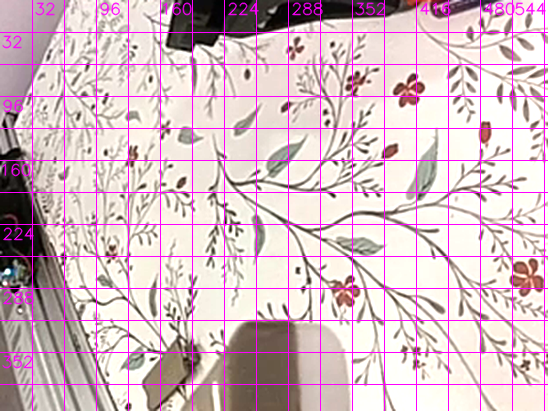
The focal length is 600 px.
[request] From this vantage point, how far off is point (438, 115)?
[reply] about 0.254 m
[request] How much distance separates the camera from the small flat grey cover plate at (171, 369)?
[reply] about 0.347 m
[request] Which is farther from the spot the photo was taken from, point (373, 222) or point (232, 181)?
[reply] point (232, 181)
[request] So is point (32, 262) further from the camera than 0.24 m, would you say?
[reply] yes
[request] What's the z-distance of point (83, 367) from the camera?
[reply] about 0.442 m
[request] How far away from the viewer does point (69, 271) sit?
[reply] about 0.498 m
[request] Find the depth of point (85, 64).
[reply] about 0.586 m
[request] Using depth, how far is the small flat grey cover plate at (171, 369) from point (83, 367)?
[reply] about 0.132 m
